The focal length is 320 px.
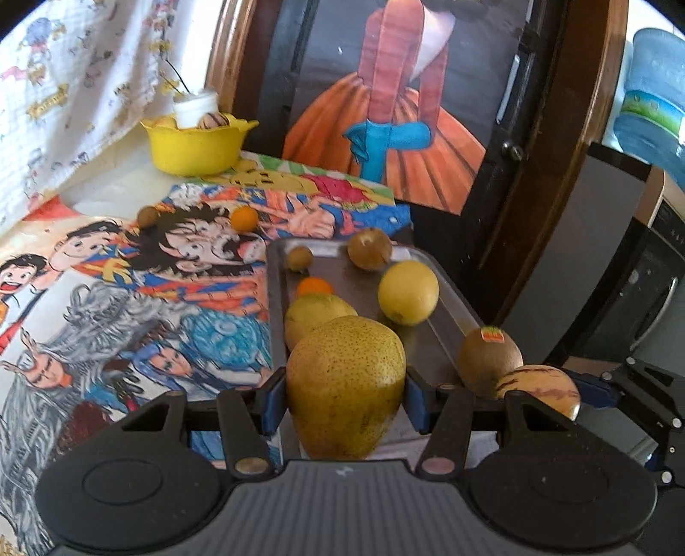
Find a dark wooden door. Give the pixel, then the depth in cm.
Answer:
[535, 171], 77.5 cm

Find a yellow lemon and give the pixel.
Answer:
(408, 292)

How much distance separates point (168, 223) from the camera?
350 millimetres

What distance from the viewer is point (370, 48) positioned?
0.67m

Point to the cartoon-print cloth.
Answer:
(128, 299)

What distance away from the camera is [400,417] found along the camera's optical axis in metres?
0.21

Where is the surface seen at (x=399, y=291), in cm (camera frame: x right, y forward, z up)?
(4.6, 26.3, 0.4)

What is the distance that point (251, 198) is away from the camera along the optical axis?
0.43 m

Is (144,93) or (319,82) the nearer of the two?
(144,93)

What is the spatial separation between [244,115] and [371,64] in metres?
0.37

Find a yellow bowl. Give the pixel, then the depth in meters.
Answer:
[195, 148], 0.432 meters

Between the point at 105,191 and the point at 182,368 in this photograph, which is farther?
the point at 105,191

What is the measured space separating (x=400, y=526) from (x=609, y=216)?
746 millimetres

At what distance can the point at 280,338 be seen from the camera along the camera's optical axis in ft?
0.73

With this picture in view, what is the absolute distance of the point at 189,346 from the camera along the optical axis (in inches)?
8.13

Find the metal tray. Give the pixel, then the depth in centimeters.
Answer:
(432,342), 28.0 centimeters

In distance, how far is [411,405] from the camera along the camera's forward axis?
0.392 ft

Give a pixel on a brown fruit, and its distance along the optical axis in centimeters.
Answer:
(147,216), 32.2 centimeters

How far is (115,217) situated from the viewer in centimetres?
33.2

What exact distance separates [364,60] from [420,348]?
31.71 inches

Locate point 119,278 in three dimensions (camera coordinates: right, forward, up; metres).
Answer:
(-0.211, 0.242, 0.017)

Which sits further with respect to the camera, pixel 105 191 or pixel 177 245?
pixel 105 191

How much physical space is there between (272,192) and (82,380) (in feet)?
1.19
